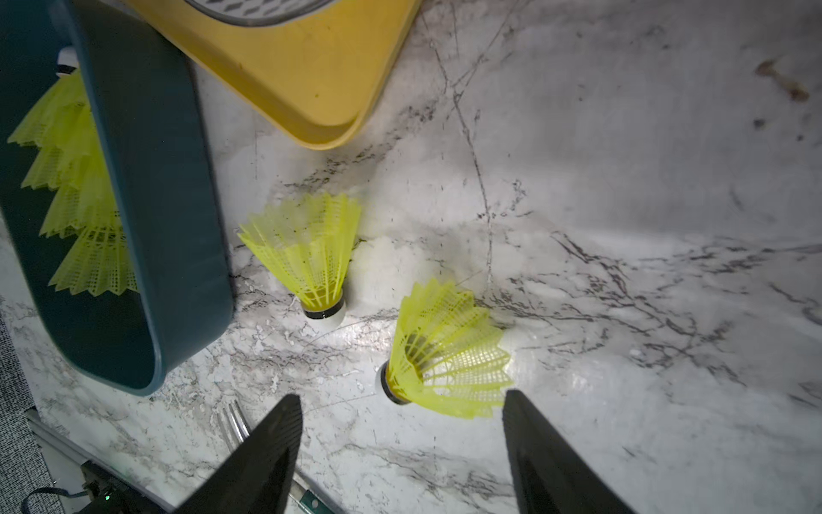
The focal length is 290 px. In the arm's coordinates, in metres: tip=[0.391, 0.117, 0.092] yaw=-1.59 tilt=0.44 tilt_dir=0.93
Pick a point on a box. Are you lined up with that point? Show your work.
Box: pixel (176, 231)
Where the gripper would land: (452, 313)
Offset right in the image ≈ -0.172 m
Offset up in the image ≈ 0.039 m
Image right, in the arm's axes = (cos(yaw), sin(yaw)) = (cos(-1.59), sin(-1.59)) = (-0.019, -1.000)
Image up, in the arm's axes = (-sin(yaw), cos(yaw)) = (1.000, -0.019)
Move = offset right × image right + offset up × image up = -0.172 × (-0.019, -1.000) + 0.039 × (1.000, -0.019) = (0.042, 0.171) m
New position = tip + move = (0.391, 0.117) + (0.042, 0.171) = (0.433, 0.288) m
Length of the move = √(0.042² + 0.171²) = 0.176 m
Lined up (within 0.02 m)? 0.176 ≥ 0.02, so no
